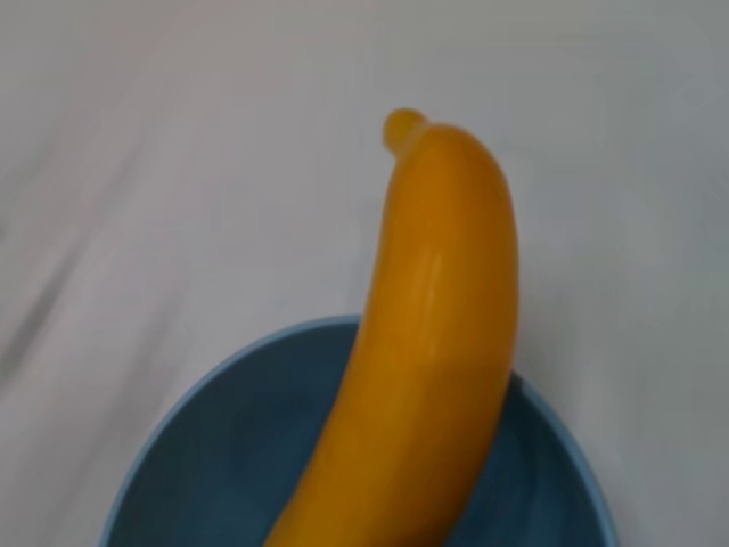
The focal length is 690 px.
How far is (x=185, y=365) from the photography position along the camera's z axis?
317 millimetres

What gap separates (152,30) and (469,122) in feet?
0.79

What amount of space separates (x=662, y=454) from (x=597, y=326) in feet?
0.16

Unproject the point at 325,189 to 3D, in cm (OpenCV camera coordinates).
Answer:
(-2.3, -4.2, 33.6)

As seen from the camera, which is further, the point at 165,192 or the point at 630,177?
the point at 165,192

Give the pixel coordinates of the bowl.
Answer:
[205,456]

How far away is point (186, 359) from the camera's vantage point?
31.8 cm

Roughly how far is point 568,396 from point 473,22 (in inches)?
7.88

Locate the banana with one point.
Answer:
(415, 354)

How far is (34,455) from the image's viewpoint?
12.73 inches

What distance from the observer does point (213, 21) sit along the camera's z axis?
0.43m

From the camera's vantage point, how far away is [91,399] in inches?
12.87

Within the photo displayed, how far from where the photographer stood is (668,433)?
0.766ft

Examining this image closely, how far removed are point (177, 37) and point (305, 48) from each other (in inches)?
3.90

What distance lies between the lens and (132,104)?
0.42m

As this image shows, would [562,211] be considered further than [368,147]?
No

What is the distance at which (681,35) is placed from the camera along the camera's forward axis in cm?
30.3

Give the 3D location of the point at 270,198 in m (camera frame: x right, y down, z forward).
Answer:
(-0.051, -0.038, 0.346)

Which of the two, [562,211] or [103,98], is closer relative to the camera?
[562,211]
